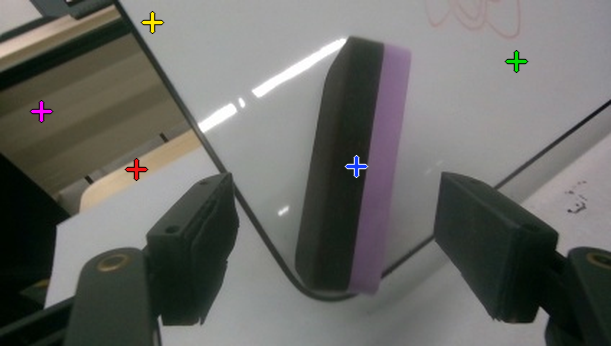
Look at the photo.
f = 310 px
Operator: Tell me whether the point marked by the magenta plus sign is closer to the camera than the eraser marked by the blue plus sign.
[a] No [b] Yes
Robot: a
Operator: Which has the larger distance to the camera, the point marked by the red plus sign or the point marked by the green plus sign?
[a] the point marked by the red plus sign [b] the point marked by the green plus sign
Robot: a
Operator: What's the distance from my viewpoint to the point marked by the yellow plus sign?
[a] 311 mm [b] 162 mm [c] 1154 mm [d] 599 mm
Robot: b
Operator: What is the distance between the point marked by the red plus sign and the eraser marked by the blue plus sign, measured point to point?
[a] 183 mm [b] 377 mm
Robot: b
